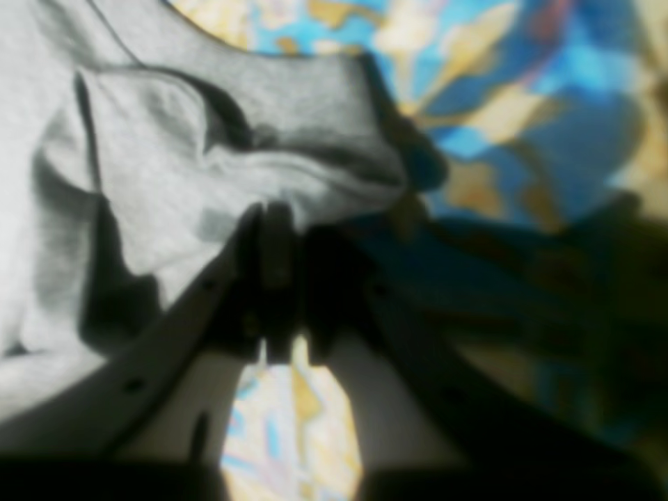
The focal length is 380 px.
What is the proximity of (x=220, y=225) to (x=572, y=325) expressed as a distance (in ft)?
0.33

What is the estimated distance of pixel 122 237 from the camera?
14.3cm

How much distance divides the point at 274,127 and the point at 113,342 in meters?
0.11

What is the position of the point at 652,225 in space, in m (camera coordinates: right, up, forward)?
(0.066, 0.005, 0.087)

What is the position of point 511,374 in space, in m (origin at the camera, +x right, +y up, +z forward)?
(0.046, -0.032, 0.105)

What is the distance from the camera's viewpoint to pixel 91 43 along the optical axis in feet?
0.43

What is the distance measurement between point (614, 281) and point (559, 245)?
0.01 metres

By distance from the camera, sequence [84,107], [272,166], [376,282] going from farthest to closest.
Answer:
[84,107] > [272,166] > [376,282]

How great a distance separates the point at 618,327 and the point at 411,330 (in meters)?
0.05

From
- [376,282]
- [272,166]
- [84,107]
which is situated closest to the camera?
[376,282]

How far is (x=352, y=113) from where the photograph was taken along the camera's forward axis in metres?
0.10

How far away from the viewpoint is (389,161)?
0.10 meters

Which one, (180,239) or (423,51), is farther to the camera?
(180,239)

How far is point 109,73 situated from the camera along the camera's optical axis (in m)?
0.13

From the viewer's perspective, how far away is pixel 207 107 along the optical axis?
11.3 centimetres

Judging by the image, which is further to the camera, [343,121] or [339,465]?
[339,465]

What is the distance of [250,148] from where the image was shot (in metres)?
0.11

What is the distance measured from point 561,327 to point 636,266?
2.0 centimetres

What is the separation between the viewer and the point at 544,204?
9.4 cm

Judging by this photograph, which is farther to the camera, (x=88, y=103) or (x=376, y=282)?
(x=88, y=103)

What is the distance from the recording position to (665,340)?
0.297 ft

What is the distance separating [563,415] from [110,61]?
177 mm

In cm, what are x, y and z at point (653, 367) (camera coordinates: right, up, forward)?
(7.1, -2.6, 9.3)
